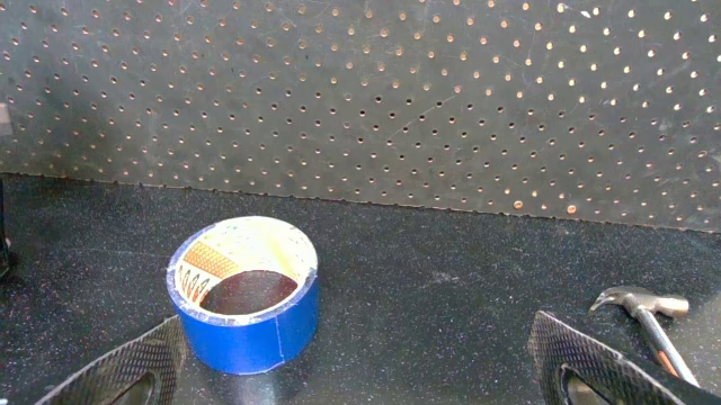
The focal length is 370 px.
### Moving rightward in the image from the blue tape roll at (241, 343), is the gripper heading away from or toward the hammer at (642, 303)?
toward

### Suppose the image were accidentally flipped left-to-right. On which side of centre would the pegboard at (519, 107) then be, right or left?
left

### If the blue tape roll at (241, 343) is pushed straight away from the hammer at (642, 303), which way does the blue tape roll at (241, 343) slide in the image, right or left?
left

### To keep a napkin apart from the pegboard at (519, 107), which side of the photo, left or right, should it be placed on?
left

